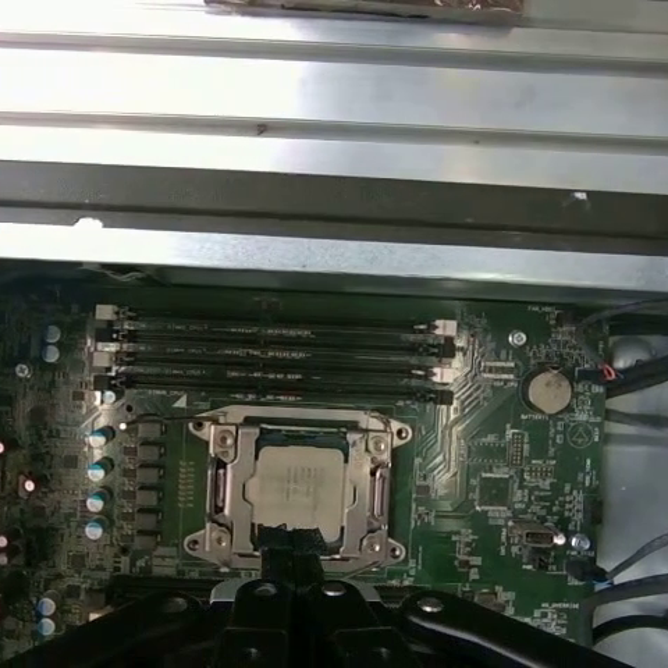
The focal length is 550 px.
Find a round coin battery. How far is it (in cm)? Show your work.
Location: (544, 390)
Edge pixels: (522, 391), (572, 391)
Size in pixels = 572 - 522 = 50 px
True size ≈ 2.3 cm
Depth = focal length * true size / size in pixels = 550 * 2.3 / 50 = 25.3 cm
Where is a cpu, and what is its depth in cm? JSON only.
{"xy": [298, 486], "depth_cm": 25.1}
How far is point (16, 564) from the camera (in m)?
0.256
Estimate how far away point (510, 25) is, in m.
0.281
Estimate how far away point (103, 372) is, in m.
0.257
